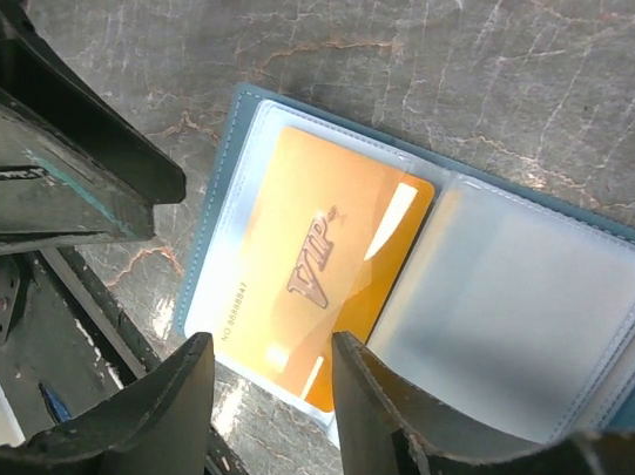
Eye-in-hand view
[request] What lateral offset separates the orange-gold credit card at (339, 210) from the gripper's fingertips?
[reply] Right: 2.1 cm.
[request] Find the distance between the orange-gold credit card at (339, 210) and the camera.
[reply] ~16.2 cm.
